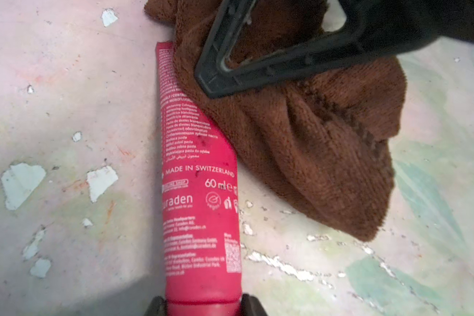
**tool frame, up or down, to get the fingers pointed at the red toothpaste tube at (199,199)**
Up

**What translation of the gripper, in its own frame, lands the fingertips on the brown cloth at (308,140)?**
0.041 m right; 0.051 m up; 0.027 m forward

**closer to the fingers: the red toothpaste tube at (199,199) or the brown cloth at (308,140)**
The red toothpaste tube

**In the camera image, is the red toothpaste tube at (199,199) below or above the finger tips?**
Above

